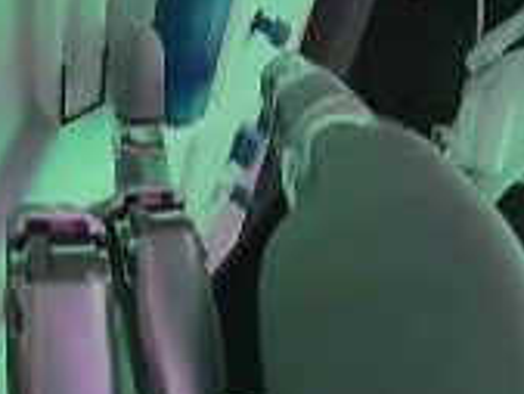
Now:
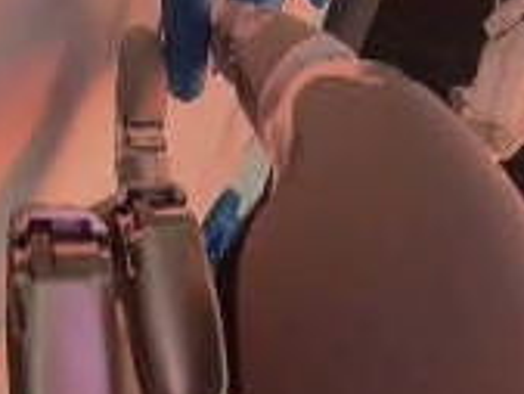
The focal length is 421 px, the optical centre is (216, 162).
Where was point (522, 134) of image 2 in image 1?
[509, 174]
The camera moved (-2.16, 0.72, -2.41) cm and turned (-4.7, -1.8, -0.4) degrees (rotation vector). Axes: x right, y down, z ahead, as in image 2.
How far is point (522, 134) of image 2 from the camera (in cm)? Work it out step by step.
Match in image 1: (509, 174)
Lens distortion: too large to triangulate
Estimated depth ≈ 30.1 cm
